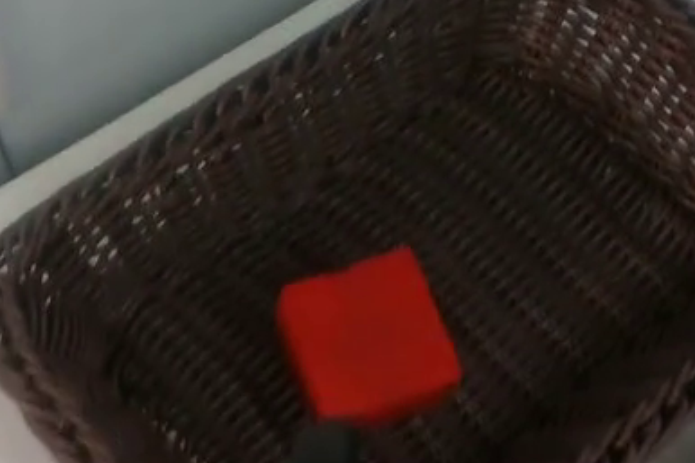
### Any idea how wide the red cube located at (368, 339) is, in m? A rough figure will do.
About 0.05 metres

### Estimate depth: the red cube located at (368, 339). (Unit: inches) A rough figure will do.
About 14 inches

